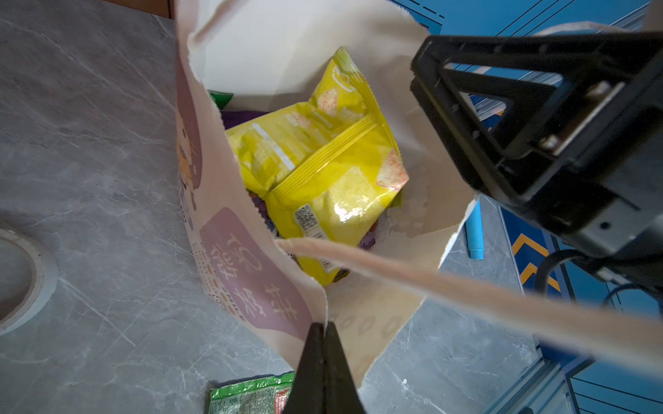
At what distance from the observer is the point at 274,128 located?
0.161 metres

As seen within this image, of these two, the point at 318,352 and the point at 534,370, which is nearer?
the point at 318,352

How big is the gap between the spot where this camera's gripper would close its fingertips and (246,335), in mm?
256

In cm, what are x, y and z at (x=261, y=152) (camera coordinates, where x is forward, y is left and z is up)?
(15.6, 4.4, 3.2)

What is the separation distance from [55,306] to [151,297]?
77mm

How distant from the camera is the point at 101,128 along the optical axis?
27.7 centimetres

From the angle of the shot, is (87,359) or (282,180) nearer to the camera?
(282,180)

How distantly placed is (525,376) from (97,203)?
0.890 metres

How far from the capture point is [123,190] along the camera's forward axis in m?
0.274

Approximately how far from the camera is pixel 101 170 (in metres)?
0.268

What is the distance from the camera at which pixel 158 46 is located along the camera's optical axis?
1.075 feet

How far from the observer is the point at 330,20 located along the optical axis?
0.143 meters

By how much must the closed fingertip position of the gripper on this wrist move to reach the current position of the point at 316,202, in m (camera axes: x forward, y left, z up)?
(0.064, 0.007, 0.051)

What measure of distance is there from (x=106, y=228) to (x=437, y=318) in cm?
54.1

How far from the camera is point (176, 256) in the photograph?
28.4 cm

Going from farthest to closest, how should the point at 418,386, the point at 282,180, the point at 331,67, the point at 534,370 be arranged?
the point at 534,370
the point at 418,386
the point at 331,67
the point at 282,180

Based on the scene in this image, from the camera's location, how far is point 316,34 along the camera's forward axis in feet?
0.492

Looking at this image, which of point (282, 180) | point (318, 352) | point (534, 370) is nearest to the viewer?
point (318, 352)

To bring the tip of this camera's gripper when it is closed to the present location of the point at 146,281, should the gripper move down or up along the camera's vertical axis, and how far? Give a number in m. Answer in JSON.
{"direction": "down", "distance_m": 0.033}

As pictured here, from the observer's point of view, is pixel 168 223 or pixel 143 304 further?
pixel 168 223

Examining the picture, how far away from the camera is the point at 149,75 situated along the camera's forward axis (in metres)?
0.313

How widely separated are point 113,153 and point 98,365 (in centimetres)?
21.5

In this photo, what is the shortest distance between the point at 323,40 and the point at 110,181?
0.286m

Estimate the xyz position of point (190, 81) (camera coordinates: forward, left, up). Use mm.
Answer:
(84, 49, 41)

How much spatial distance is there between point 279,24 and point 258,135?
0.202 feet

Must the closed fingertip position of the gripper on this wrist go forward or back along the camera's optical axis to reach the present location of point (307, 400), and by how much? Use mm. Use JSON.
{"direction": "back", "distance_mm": 34}

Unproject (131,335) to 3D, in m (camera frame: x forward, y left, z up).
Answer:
(0.251, 0.212, -0.134)
